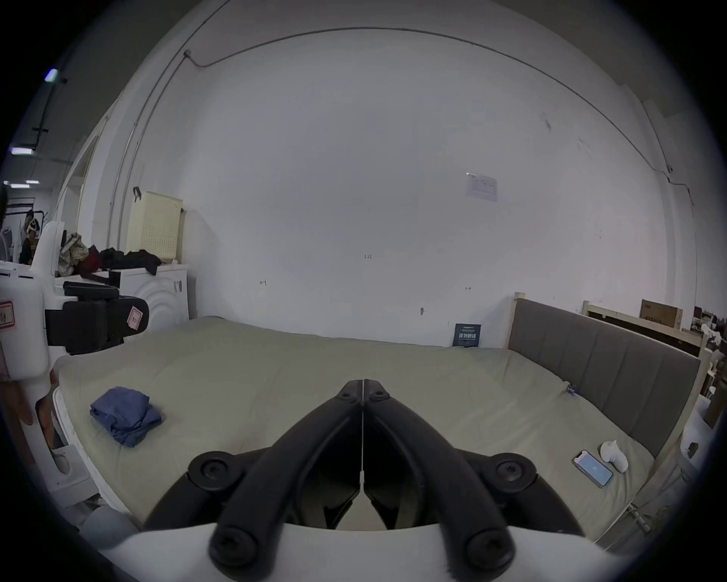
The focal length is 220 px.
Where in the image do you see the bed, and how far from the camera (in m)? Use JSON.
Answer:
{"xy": [314, 379], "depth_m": 0.710}

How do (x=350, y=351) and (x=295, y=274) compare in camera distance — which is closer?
(x=350, y=351)

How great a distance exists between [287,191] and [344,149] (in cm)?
43.8

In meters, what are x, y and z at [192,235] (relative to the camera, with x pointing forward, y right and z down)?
(1.258, -1.291, -0.425)

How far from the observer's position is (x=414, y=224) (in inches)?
45.65

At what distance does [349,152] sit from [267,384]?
128.0 cm

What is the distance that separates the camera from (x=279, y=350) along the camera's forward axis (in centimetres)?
90.7

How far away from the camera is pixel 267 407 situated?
0.51 meters

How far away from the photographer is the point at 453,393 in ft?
2.13

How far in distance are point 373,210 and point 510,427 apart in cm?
117.6

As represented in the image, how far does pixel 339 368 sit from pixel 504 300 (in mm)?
1074

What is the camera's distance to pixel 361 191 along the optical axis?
1158 millimetres

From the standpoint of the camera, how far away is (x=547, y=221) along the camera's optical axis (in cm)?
107.9

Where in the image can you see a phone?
[591,467]

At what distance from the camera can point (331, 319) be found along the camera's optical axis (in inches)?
49.11

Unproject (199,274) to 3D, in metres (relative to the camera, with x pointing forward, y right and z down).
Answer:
(1.288, -1.210, -0.121)

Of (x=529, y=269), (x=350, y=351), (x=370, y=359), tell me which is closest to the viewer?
(x=370, y=359)

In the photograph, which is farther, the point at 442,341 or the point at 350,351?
the point at 442,341

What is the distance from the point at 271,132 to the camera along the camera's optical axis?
1.14 meters
